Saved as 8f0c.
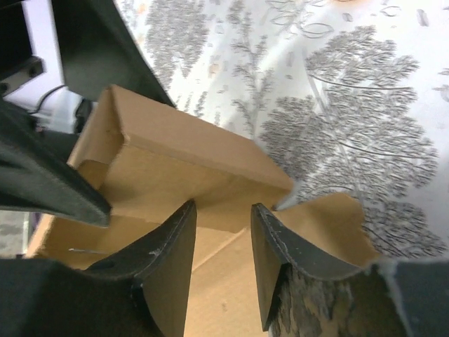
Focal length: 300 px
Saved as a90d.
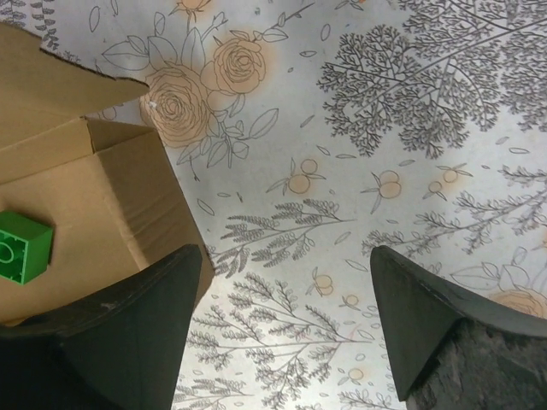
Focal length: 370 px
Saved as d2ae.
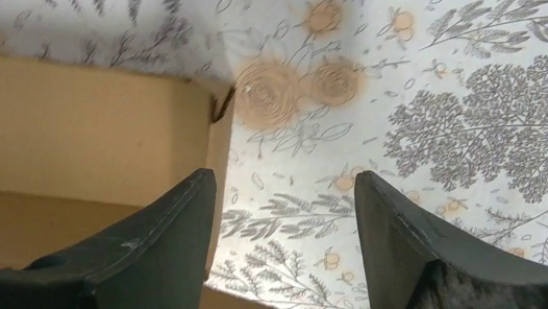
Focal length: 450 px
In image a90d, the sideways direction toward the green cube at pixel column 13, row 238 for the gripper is left.
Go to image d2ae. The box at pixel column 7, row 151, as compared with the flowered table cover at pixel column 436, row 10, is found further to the left in the image.
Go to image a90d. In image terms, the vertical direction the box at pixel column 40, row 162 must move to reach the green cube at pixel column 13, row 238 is down.
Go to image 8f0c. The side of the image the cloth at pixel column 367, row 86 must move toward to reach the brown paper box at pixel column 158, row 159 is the left.
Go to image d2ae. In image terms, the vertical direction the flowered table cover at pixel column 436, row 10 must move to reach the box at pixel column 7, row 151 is down.
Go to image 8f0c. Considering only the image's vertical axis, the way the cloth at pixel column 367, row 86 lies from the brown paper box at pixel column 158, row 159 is up.
